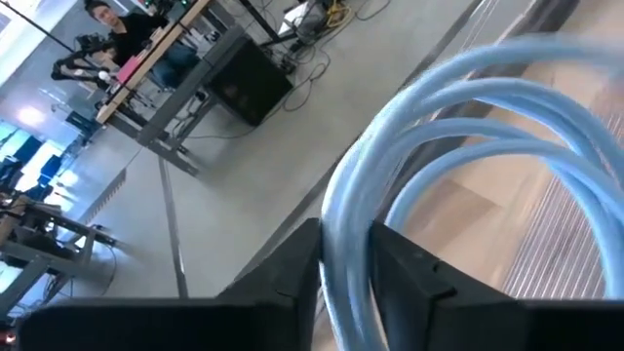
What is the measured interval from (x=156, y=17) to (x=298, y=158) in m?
2.089

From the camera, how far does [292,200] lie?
1.855m

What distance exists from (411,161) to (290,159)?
6.194 ft

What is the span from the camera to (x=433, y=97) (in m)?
0.108

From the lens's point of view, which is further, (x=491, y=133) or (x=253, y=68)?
(x=253, y=68)

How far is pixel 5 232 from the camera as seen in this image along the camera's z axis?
7.675 ft

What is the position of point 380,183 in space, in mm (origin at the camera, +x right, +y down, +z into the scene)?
(22, 2, 104)

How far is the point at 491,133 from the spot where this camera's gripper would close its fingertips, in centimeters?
7.0

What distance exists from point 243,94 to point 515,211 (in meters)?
2.461

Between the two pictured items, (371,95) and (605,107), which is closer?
(605,107)

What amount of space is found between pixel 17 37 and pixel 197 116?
2676 mm

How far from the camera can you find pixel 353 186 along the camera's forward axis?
0.101 meters

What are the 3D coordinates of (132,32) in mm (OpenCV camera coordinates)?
(-1721, -1380, 2946)

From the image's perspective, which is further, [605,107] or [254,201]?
[254,201]

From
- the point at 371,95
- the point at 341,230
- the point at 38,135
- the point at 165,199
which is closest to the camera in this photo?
the point at 341,230

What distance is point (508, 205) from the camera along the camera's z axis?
7.43 inches

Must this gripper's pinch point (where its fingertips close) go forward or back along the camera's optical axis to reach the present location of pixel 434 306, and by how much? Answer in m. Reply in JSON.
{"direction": "back", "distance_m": 0.051}

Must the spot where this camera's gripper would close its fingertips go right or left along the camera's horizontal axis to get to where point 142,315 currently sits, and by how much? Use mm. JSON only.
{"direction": "left", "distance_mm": 30}

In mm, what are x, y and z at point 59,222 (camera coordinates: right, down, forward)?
(-2386, 410, 2924)

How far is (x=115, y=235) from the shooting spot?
10.873 feet

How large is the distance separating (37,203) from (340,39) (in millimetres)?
3094

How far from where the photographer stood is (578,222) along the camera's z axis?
162 millimetres

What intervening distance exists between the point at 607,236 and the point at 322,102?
7.238ft

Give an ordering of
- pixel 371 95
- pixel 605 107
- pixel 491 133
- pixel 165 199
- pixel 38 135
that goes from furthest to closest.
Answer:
pixel 38 135 → pixel 165 199 → pixel 371 95 → pixel 605 107 → pixel 491 133

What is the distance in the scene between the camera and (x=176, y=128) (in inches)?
119.61

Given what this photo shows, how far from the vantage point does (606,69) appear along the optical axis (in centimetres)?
19.4

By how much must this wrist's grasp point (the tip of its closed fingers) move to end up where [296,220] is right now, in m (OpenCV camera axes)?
(-0.107, 0.209, 1.614)
